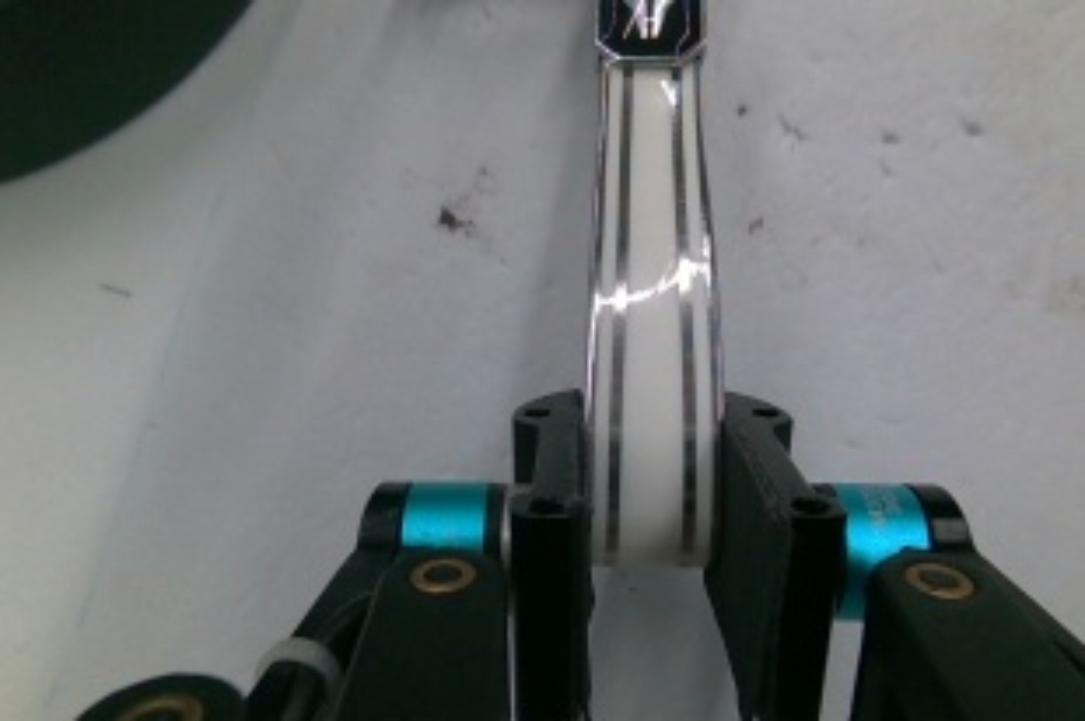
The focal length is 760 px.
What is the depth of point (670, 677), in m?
0.121
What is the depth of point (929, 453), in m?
0.123
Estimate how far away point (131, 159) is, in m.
0.131
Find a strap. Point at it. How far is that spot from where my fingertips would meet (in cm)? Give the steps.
Where the fingertips would meet: at (635, 470), depth: about 11.4 cm
Strap: at (645, 351), depth: about 8.5 cm
Ahead = object depth - fingertip depth = 8.5 - 11.4 = -2.9 cm
Right of the fingertips: about -0.1 cm
Down from the fingertips: about -1.5 cm
Straight-line distance = sqrt(ahead^2 + right^2 + down^2) = sqrt((-2.9)^2 + (-0.1)^2 + (-1.5)^2) = 3.3 cm
